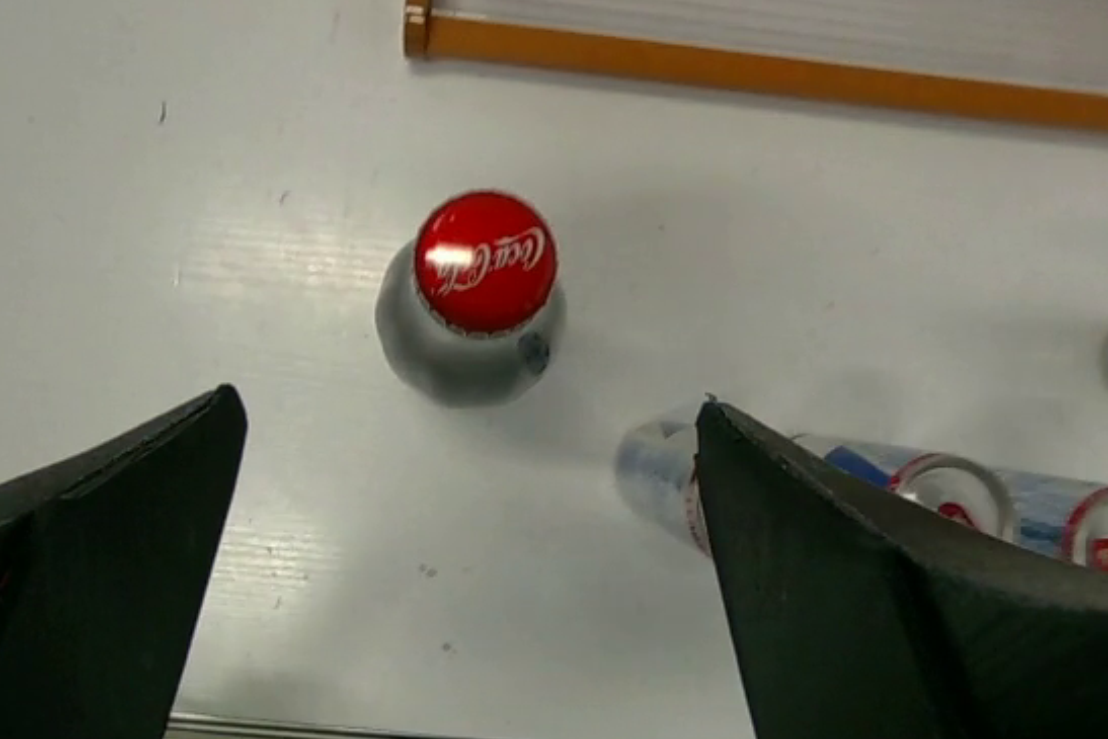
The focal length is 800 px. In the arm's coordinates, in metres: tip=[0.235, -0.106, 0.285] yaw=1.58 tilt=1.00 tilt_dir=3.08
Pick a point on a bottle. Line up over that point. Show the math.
Bottle: pixel (472, 300)
Spot straight below the gripper: (434, 411)
Gap right in the image ≈ 0.000 m
Gap up in the image ≈ 0.021 m
Image right, in the arm's axes = (cos(yaw), sin(yaw)) = (cos(1.58), sin(1.58)) = (-0.009, 1.000)
Image up, in the arm's axes = (-sin(yaw), cos(yaw)) = (-1.000, -0.009)
Move = gap right × image right + gap up × image up = 0.000 × (-0.009, 1.000) + 0.021 × (-1.000, -0.009) = (-0.021, 0.000) m
Goal = tip + move = (0.235, -0.106) + (-0.021, 0.000) = (0.214, -0.106) m
Distance to move = √((-0.021)² + 0.000²) = 0.021 m
Lined up already (within 0.02 m)? 0.021 ≥ 0.02, so no
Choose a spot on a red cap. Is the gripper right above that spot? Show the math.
Red cap: pixel (487, 250)
Spot straight below the gripper: (434, 411)
Gap right in the image ≈ 0.002 m
Gap up in the image ≈ 0.030 m
Image right, in the arm's axes = (cos(yaw), sin(yaw)) = (cos(1.58), sin(1.58)) = (-0.009, 1.000)
Image up, in the arm's axes = (-sin(yaw), cos(yaw)) = (-1.000, -0.009)
Move = gap right × image right + gap up × image up = 0.002 × (-0.009, 1.000) + 0.030 × (-1.000, -0.009) = (-0.030, 0.002) m
Goal = tip + move = (0.235, -0.106) + (-0.030, 0.002) = (0.205, -0.104) m
Distance to move = √((-0.030)² + 0.002²) = 0.030 m
Lined up (within 0.02 m)? 0.030 ≥ 0.02, so no
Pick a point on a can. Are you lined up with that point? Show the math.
Can: pixel (955, 486)
Spot straight below the gripper: (434, 411)
Gap right in the image ≈ 0.195 m
Gap up in the image ≈ -0.027 m
Image right, in the arm's axes = (cos(yaw), sin(yaw)) = (cos(1.58), sin(1.58)) = (-0.009, 1.000)
Image up, in the arm's axes = (-sin(yaw), cos(yaw)) = (-1.000, -0.009)
Move = gap right × image right + gap up × image up = 0.195 × (-0.009, 1.000) + (-0.027) × (-1.000, -0.009) = (0.025, 0.195) m
Goal = tip + move = (0.235, -0.106) + (0.025, 0.195) = (0.260, 0.089) m
Distance to move = √(0.025² + 0.195²) = 0.197 m
Lined up (within 0.02 m)? 0.197 ≥ 0.02, so no
